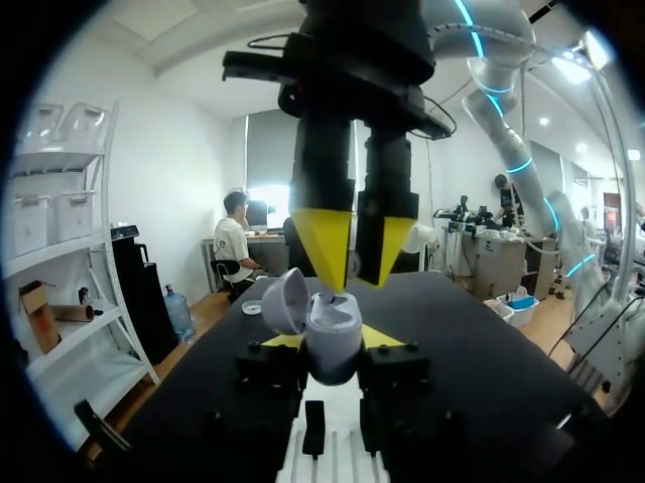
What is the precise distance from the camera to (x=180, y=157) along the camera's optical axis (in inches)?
68.05

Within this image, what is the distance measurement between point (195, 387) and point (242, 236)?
1.540 meters

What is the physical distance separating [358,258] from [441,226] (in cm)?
285.1

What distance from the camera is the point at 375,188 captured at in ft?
0.360

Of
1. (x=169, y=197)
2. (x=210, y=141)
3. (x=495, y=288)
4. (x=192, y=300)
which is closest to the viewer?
(x=495, y=288)

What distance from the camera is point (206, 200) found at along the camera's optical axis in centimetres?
227.1

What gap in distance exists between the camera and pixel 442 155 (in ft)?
8.465

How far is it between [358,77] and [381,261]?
92mm

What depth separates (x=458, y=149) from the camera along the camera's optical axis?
2.517 metres

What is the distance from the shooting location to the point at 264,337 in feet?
1.262

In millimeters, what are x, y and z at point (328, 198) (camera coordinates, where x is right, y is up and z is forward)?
(-2, 20, 89)

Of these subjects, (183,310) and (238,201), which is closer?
(183,310)

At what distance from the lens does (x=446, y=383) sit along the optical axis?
22.5cm

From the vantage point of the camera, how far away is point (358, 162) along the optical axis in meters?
2.670

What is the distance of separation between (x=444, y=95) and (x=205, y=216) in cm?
340.6

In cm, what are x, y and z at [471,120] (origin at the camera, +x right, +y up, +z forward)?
(217.6, 197.4, 234.7)

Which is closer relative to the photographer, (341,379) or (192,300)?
(341,379)

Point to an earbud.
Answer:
[350,266]
